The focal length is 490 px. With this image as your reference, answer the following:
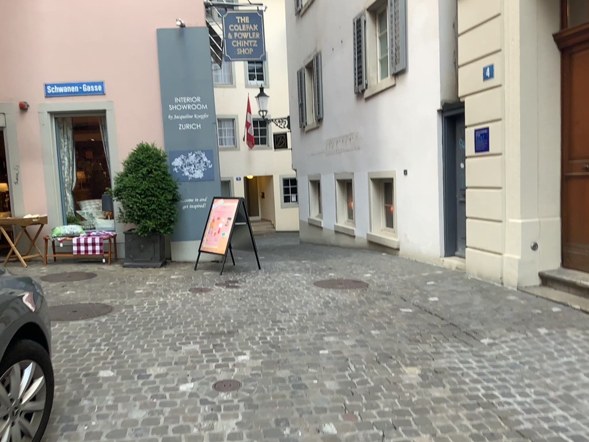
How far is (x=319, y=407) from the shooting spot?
2781 millimetres

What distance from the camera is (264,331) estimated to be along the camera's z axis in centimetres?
403

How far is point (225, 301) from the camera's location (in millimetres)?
4918

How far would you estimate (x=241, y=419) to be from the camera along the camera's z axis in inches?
104

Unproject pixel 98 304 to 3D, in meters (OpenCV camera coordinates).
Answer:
(-1.85, 0.80, 4.76)

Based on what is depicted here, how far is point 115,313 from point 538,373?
3.48m

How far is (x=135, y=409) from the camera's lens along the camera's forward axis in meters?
2.72

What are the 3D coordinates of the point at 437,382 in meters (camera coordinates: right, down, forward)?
(0.94, 1.02, 3.11)

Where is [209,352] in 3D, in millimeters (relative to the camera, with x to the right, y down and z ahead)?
(-585, 955, 3570)

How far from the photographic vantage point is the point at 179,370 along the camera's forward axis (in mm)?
3244

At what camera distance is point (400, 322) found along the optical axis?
14.1 ft

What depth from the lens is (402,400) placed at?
9.41 feet

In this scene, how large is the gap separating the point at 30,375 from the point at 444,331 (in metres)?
3.06

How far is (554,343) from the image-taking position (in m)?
3.76
